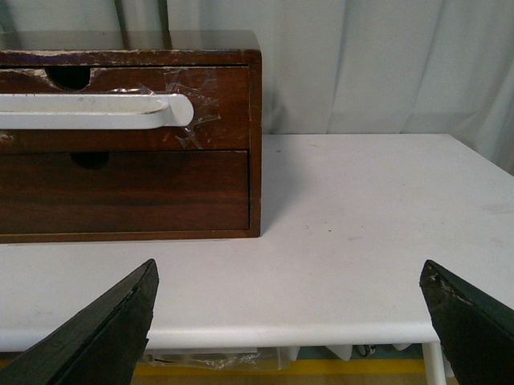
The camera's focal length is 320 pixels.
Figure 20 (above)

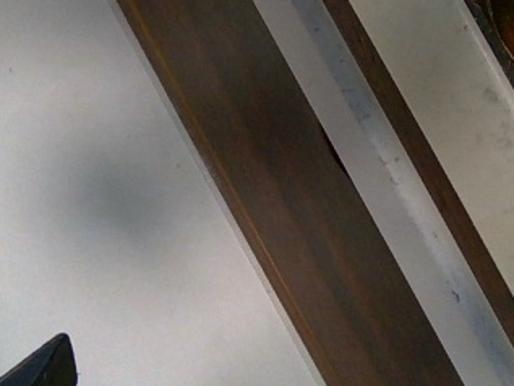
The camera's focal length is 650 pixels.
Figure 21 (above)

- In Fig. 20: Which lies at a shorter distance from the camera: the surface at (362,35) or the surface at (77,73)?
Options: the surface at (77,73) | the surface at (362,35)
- the surface at (77,73)
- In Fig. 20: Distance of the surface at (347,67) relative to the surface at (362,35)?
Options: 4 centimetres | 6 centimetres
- 6 centimetres
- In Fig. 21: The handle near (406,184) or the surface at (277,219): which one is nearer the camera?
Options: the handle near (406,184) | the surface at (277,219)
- the handle near (406,184)
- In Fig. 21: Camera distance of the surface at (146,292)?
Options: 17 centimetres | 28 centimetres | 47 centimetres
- 28 centimetres
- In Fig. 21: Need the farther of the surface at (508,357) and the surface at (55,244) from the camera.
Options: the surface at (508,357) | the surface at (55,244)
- the surface at (55,244)
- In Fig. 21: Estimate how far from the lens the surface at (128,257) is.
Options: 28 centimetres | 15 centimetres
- 28 centimetres
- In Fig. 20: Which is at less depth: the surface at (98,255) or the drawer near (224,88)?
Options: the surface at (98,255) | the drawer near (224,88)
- the drawer near (224,88)
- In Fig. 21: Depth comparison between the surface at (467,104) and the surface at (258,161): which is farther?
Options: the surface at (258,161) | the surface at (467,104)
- the surface at (258,161)
